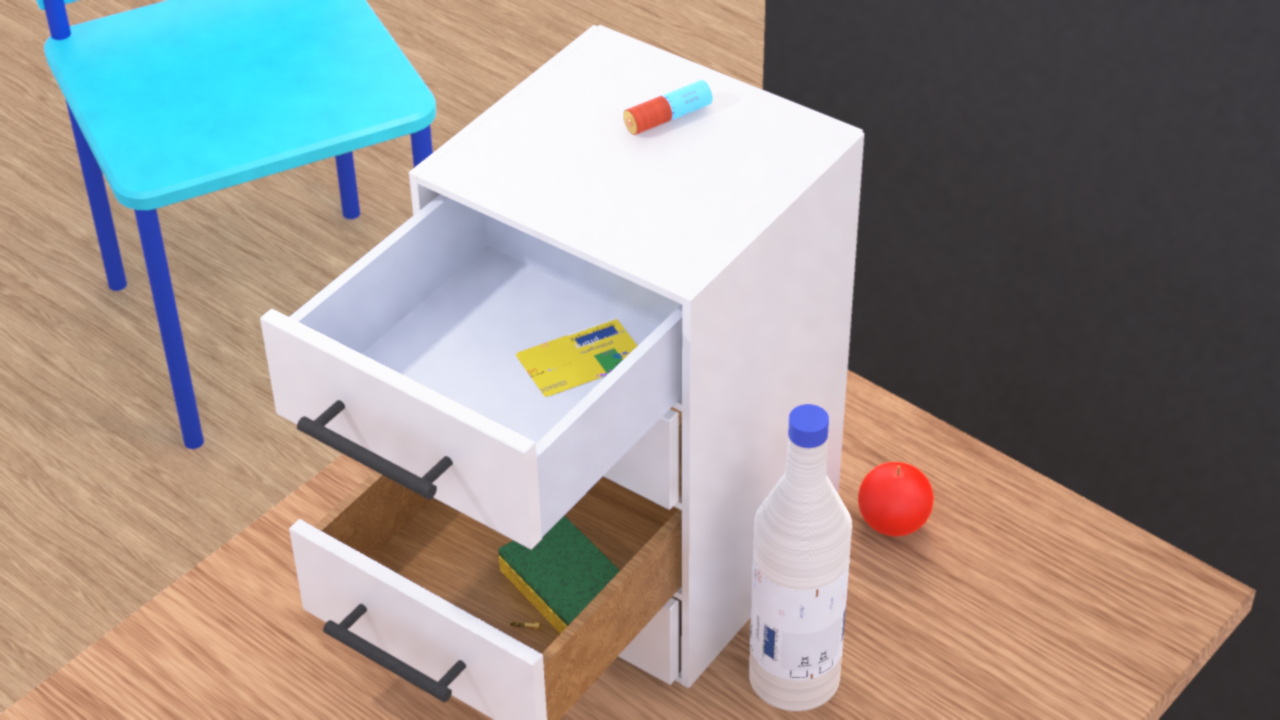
Q1. From this vantage point, how far off is the point at [539, 117]?
A1. Maybe 1.72 m.

Q2. Would you say the sponge located at [558, 572] lies more than 4 m from where the camera is?
A2. no

Q3. From the camera, how far is the battery located at [667, 107]?
A3. Roughly 1.70 m.

Q4. Less than 0.71 m between the lens and the card located at [577, 357]?
A4. no

Q5. Next: depth of the point at [1105, 65] minus depth of the point at [492, 706].
A5. Approximately 0.38 m.

Q6. Given 0.9 m, is the bottle located at [800, 575] nearer the camera than that?
A6. no

